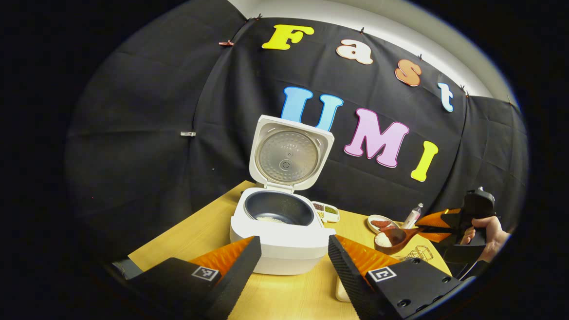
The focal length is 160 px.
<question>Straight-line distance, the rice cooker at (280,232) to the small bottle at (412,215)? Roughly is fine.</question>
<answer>83 cm</answer>
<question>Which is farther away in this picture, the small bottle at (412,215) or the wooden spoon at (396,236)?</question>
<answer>the small bottle</answer>
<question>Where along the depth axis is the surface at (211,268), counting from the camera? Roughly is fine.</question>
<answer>7 cm</answer>
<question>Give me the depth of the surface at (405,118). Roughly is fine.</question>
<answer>70 cm</answer>
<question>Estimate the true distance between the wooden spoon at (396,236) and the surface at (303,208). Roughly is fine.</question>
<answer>31 cm</answer>
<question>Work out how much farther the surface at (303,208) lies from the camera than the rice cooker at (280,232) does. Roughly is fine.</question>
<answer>21 cm</answer>
